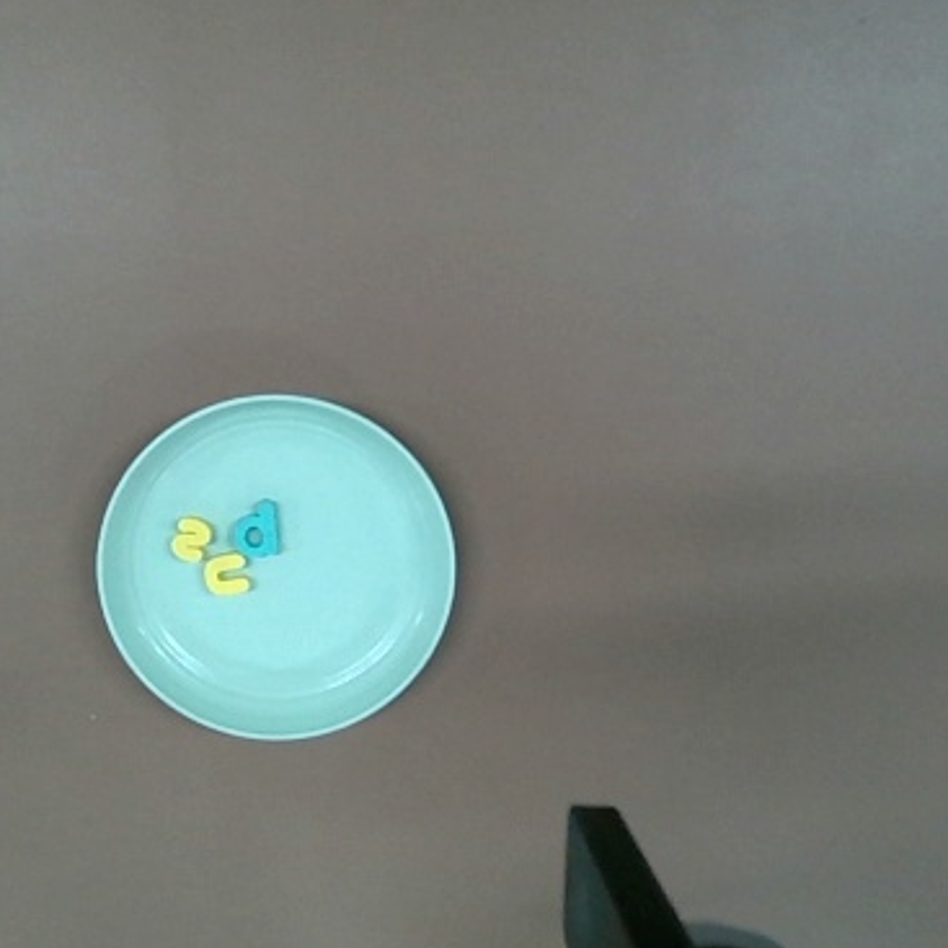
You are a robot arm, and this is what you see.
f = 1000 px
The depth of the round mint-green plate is 581 millimetres.
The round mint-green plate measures 198 millimetres across.
